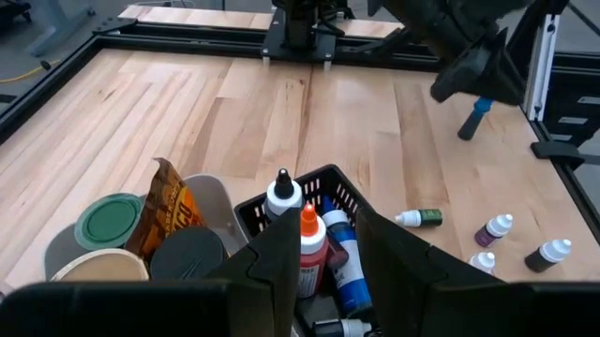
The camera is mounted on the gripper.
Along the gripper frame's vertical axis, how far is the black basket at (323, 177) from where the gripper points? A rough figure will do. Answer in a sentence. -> For the arm to point straight at the black basket at (323, 177), its up/down shift in the end effector's frame is 2 inches down.
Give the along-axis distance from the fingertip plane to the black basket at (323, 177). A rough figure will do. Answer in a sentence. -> Projected onto the approach axis, the distance from the fingertips to the black basket at (323, 177) comes to 8 inches.
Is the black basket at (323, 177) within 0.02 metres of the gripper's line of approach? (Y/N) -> N.
